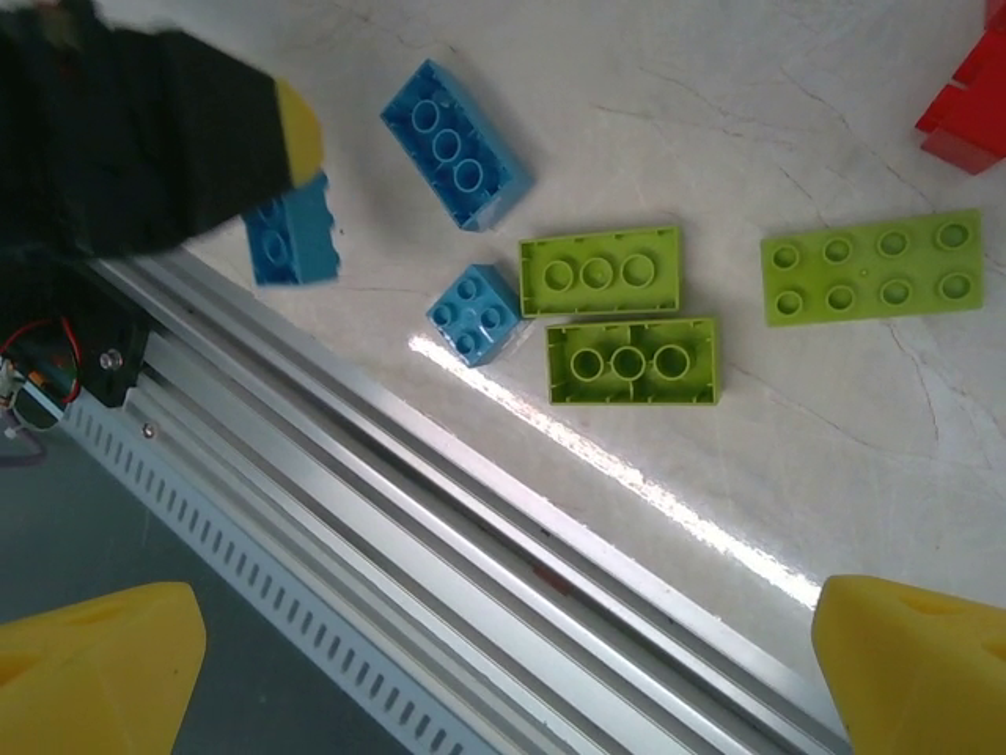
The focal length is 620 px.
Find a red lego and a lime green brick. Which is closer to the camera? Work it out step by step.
Red lego: pixel (962, 121), depth ≈ 17.3 cm
Lime green brick: pixel (917, 266), depth ≈ 19.8 cm
Depths: 17.3 < 19.8
Answer: red lego
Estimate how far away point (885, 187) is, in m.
0.21
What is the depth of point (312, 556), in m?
0.34
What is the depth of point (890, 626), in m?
0.08
